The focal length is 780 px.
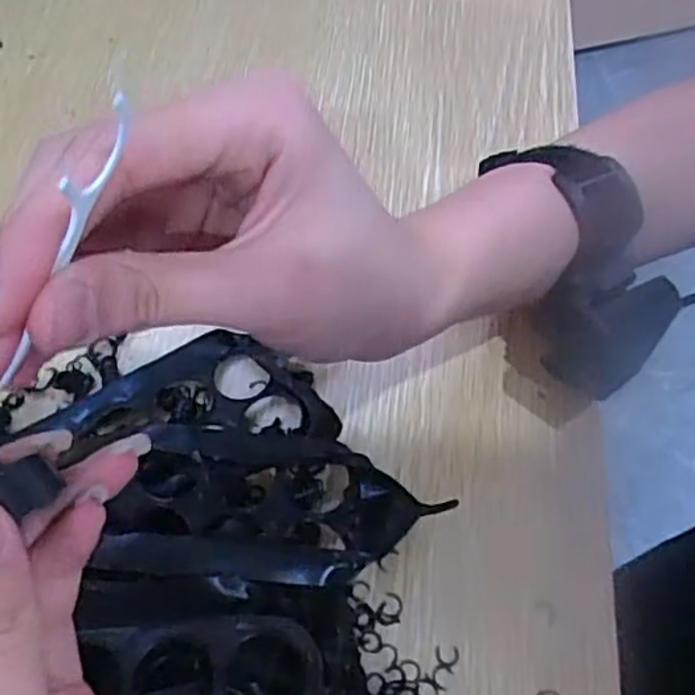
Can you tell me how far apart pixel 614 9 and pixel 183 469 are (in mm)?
1362

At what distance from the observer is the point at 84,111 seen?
46.0 centimetres

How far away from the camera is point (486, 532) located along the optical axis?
0.990 ft

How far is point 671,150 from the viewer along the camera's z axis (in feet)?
1.06

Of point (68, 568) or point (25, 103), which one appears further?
point (25, 103)

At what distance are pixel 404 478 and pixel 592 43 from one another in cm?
140.7

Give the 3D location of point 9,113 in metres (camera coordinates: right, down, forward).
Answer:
(-0.199, -0.139, 0.461)

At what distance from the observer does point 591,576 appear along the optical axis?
0.29 metres

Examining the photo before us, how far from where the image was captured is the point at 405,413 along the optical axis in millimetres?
333

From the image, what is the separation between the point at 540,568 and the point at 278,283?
0.550 feet

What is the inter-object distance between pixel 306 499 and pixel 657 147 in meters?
0.20

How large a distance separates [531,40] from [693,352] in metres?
0.86

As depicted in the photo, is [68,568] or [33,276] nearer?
[33,276]

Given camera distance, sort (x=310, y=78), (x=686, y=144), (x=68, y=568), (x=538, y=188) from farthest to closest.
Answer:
1. (x=310, y=78)
2. (x=686, y=144)
3. (x=538, y=188)
4. (x=68, y=568)

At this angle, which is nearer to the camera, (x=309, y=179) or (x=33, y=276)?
(x=33, y=276)

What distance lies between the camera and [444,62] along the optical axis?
445 mm

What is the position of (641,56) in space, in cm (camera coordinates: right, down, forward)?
(57.7, -57.1, 150.4)

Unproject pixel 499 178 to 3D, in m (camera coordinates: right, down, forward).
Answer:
(0.060, -0.067, 0.305)

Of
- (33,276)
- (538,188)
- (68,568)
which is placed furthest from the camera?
(538,188)

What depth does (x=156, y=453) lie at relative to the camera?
294 millimetres

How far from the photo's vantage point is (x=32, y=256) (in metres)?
0.16

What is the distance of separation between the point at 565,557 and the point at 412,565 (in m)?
0.06

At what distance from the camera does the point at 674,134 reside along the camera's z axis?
327 millimetres
